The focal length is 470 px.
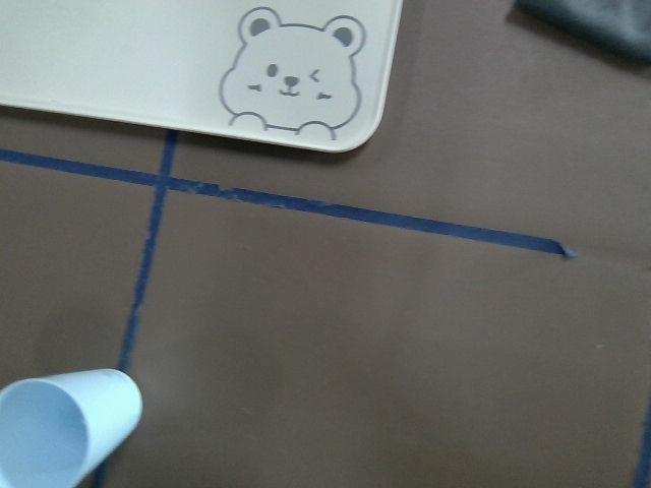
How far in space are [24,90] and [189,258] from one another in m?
0.205

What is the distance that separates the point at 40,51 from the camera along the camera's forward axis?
15.69 inches

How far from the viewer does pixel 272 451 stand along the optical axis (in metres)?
0.360

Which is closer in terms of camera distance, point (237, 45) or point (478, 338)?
point (478, 338)

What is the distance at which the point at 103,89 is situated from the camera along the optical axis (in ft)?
1.278

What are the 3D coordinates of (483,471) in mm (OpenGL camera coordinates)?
(114, -167, -343)

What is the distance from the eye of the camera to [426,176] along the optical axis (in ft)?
1.177

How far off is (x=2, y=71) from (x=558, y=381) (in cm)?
51.4

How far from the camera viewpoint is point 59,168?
392 millimetres

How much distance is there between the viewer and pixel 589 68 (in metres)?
0.350

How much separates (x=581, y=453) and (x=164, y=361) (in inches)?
12.54

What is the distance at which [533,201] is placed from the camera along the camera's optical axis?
1.145 feet

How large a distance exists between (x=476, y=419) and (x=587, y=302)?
0.117m

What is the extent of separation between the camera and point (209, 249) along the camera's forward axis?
374 mm

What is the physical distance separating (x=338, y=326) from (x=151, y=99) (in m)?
0.239

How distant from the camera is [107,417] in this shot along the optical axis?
0.316 meters

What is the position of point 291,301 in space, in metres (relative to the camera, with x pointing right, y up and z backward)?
(-0.027, -0.046, -0.365)

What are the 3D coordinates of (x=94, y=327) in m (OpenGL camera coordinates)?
(-0.189, -0.069, -0.381)

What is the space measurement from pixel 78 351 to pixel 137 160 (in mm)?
163

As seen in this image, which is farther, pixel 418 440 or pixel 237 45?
pixel 237 45

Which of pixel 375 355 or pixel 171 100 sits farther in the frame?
pixel 171 100
